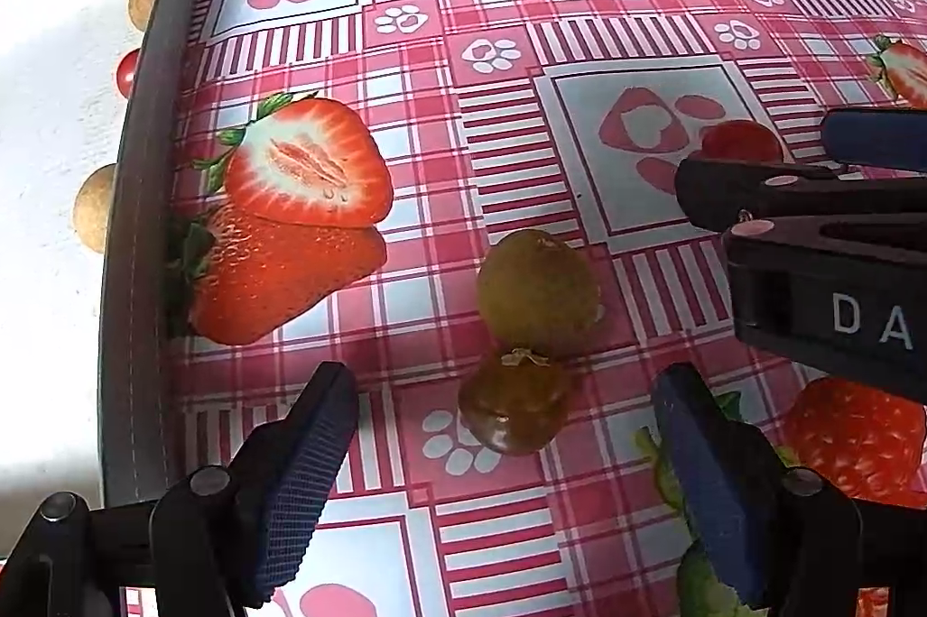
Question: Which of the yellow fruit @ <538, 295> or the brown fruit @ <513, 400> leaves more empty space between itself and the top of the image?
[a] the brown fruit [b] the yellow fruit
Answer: a

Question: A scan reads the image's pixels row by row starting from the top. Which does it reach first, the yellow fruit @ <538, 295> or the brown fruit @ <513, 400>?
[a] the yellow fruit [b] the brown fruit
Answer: a

